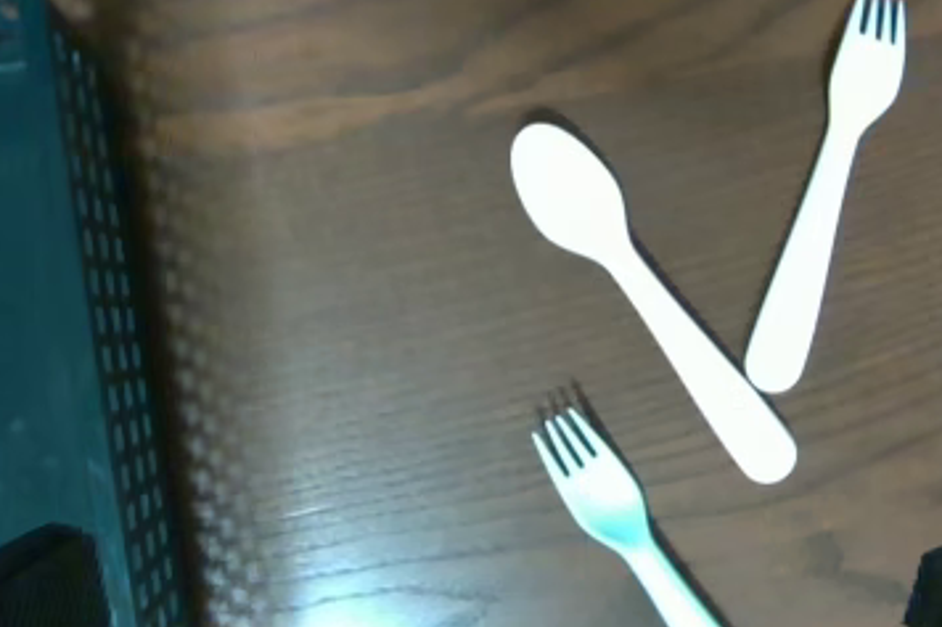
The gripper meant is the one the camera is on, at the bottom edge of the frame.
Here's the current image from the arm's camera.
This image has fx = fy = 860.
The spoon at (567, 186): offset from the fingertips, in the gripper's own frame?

Right: 0.9 in, down: 1.0 in and forward: 9.1 in.

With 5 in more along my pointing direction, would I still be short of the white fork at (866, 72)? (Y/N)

Y

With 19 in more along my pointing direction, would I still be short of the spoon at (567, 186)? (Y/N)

N

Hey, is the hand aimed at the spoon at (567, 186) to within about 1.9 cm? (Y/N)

N

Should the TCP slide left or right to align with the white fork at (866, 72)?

Right.

